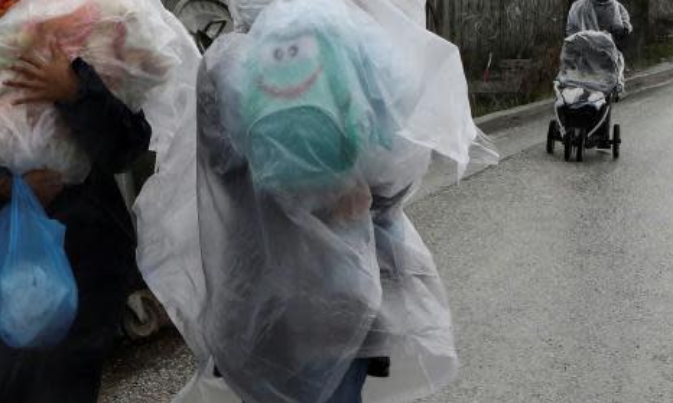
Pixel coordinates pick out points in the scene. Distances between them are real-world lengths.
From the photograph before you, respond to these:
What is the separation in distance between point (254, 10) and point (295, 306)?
0.77 metres

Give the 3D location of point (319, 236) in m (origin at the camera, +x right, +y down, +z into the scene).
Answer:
(-0.04, 0.08, 3.96)

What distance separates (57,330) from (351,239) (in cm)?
77

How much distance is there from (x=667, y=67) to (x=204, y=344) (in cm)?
2497

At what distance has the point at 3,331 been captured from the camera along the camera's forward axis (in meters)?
4.08

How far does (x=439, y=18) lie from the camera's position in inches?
967

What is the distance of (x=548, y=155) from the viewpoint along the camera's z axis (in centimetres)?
1576

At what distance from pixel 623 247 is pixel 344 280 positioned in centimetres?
667

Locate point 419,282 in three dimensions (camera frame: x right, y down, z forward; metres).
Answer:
(0.20, 0.20, 4.23)

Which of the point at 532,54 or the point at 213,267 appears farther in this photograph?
the point at 532,54

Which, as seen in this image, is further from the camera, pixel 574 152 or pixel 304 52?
pixel 574 152

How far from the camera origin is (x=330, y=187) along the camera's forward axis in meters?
3.91

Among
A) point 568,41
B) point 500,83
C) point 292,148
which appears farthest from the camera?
point 500,83

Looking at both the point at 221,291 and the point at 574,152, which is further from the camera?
the point at 574,152

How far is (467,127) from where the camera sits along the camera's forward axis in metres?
4.25

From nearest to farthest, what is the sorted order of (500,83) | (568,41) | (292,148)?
(292,148) → (568,41) → (500,83)

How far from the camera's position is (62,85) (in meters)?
4.17

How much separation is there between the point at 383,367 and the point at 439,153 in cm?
54

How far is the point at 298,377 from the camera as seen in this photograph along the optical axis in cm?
404

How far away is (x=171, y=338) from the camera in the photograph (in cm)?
818

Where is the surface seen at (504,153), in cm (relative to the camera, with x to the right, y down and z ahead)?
(155, -44, 1592)

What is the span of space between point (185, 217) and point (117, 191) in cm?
30

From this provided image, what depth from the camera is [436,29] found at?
79.3ft
